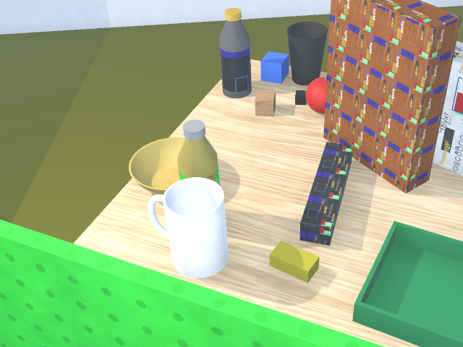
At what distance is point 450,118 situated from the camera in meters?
0.94

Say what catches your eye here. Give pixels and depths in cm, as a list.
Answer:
- block (294, 261): 82.6 cm
- mug (197, 233): 78.7 cm

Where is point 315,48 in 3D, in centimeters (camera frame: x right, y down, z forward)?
(16.0, -23.9, 116.3)

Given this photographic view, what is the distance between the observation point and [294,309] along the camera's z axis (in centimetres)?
79.2

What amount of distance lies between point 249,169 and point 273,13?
2.57 meters

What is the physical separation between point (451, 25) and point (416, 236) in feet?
0.95

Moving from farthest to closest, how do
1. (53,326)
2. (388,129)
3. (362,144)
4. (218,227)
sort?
(362,144) > (388,129) > (218,227) > (53,326)

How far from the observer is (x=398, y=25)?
827mm

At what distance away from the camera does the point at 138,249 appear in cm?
89.0

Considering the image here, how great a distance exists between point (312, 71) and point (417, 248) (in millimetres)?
469

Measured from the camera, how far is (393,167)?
955 mm

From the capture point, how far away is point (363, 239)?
883 millimetres

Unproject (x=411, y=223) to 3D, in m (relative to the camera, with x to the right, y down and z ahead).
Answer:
(0.267, 0.075, 0.903)

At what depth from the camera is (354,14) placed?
2.921ft

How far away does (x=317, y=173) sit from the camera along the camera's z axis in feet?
3.11

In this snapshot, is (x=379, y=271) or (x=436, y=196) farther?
(x=436, y=196)

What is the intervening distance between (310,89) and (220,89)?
205 millimetres

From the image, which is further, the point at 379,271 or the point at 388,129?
the point at 388,129
